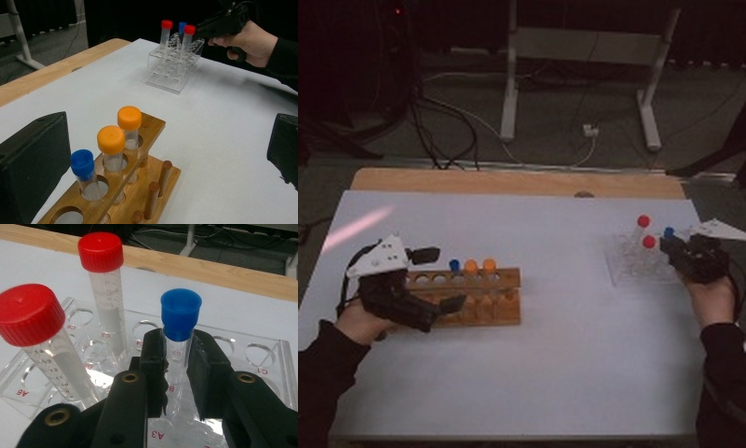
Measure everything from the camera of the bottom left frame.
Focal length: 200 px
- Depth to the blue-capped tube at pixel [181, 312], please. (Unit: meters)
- Approx. 0.065 m.
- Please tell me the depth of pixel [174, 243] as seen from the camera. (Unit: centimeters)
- Approx. 168.3 cm.
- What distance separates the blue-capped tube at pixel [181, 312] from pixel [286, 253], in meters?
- Approx. 1.942 m.
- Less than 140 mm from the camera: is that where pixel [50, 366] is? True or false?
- True.
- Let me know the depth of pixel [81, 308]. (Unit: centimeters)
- Approx. 15.2 cm.
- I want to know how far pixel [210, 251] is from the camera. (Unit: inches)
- Approx. 62.4 in.
